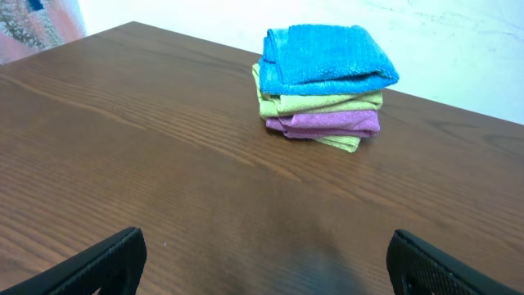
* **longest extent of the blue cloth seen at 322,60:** 6 inches.
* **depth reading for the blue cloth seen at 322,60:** 13 inches.
